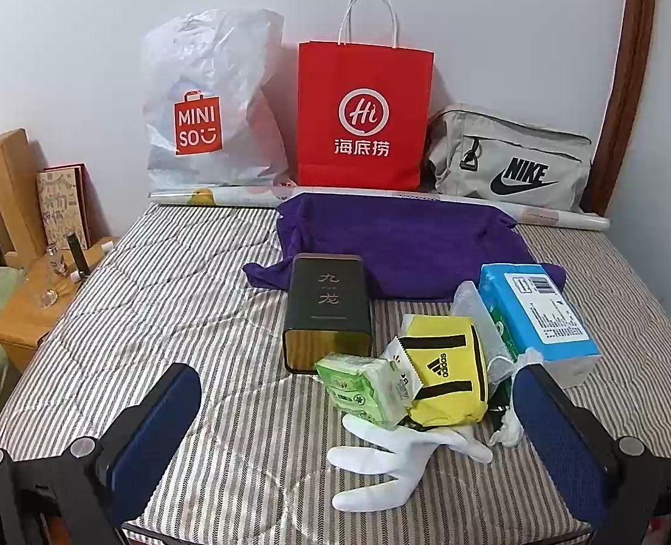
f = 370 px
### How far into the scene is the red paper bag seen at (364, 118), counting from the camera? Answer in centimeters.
59.9

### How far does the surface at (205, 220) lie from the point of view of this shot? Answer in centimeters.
58.8

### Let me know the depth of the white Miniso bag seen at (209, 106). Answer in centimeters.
52.8

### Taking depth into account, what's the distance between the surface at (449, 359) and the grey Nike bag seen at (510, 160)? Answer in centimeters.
46.0

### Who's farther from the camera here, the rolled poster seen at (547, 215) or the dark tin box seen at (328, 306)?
rolled poster

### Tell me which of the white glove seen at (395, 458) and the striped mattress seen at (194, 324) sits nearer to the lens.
white glove

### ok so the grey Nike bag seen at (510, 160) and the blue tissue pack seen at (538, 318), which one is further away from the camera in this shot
grey Nike bag

